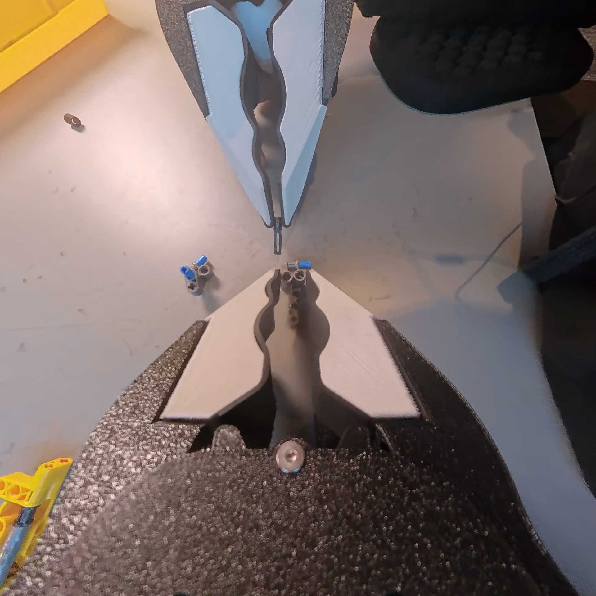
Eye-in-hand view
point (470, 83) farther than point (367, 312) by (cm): 9.6
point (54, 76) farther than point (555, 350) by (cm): 8.1
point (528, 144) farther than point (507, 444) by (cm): 6.2
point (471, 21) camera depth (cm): 20.5
